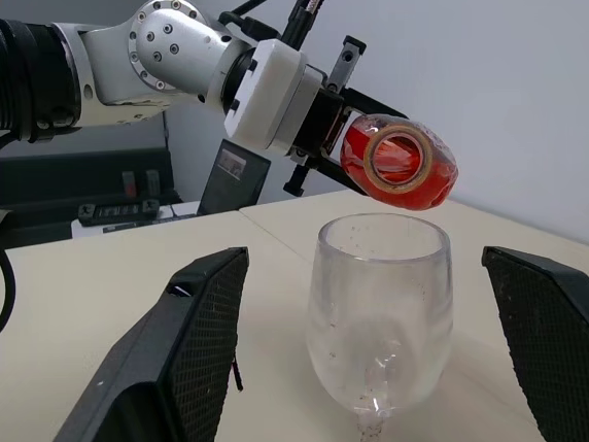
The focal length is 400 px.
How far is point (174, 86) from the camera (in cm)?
25.9
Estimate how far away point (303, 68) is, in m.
0.190
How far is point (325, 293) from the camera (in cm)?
18.9
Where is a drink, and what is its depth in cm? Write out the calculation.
Location: (404, 170)
Edges: (343, 143), (456, 181)
Size in pixels = √((456 − 343)² + (181 − 143)²) = 119 px
Physical size ≈ 6.6 cm
Depth = focal length × physical size ÷ size in pixels = 400 × 6.6 ÷ 119 = 22.2 cm
